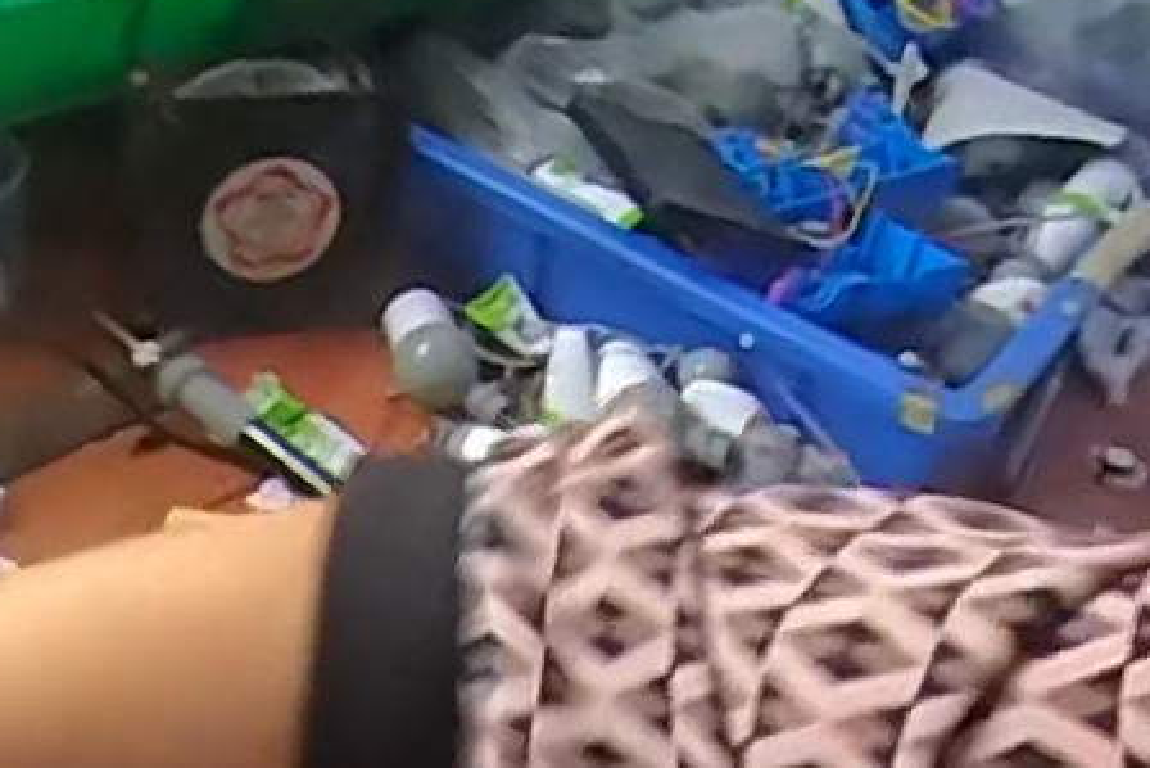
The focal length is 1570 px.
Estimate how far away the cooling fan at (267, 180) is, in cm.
67.7
